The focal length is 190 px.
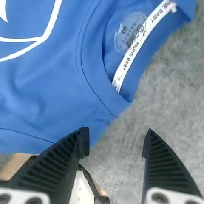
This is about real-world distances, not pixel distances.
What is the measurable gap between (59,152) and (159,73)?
0.130m

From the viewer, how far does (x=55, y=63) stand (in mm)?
184

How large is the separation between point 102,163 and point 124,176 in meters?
0.035

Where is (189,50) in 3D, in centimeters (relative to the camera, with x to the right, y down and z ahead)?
(8.2, -4.8, 18.1)

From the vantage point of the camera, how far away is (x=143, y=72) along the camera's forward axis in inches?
7.49

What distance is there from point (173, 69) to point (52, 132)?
0.462ft

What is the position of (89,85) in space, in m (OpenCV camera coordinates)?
(-0.012, -0.017, 0.190)

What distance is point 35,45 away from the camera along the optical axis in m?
0.176

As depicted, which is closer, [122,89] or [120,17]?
[120,17]

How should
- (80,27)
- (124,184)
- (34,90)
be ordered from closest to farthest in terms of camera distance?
1. (80,27)
2. (34,90)
3. (124,184)

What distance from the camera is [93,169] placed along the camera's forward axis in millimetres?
239

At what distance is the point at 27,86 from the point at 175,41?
14.9 centimetres

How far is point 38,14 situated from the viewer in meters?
0.166

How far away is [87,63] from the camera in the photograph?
0.598ft

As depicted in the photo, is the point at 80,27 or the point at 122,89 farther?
the point at 122,89

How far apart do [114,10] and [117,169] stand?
0.595 feet

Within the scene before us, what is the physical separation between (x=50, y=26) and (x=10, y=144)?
0.436 ft

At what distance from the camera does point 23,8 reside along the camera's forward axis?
0.164 meters

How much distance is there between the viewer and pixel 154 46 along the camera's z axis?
0.587ft

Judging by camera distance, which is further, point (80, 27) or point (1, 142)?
point (1, 142)

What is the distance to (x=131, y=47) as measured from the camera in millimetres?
180

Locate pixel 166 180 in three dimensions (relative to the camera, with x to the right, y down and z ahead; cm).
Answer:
(2.9, 3.5, 8.5)

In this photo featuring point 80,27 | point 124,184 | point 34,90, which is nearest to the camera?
point 80,27
